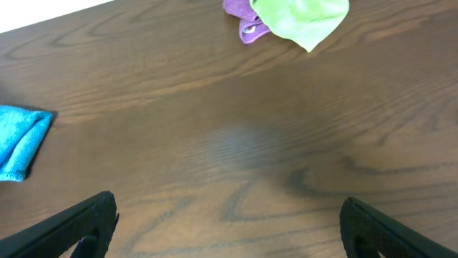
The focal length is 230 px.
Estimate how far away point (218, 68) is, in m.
0.41
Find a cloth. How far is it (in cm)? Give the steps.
Position in the image: (24, 124)
Opposite edges: (26, 110), (26, 172)
Size in pixels = 172 - 110 = 62 px
True size ≈ 10.5 cm
Depth = focal length · true size / size in pixels = 230 · 10.5 / 62 = 39.0 cm
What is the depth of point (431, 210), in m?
0.27
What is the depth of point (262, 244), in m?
0.28
